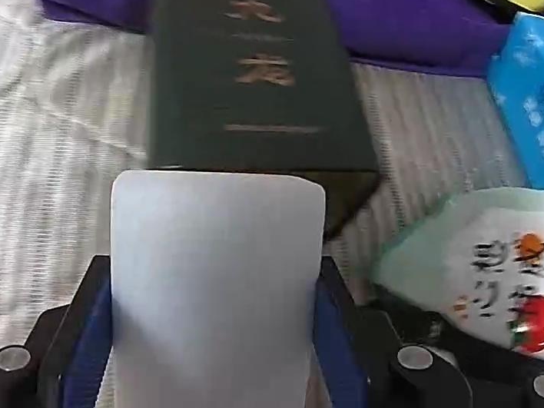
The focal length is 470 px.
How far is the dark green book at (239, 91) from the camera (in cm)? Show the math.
True size ≈ 7.2 cm
Edges: (153, 89), (356, 94)
Size in pixels = √((356 - 153)² + (94 - 89)²) = 203 px
Distance from the camera = focal length × true size / size in pixels = 470 × 7.2 / 203 = 16.7 cm
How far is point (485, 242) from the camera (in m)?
0.164
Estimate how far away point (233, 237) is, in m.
0.104
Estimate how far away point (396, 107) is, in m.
0.252
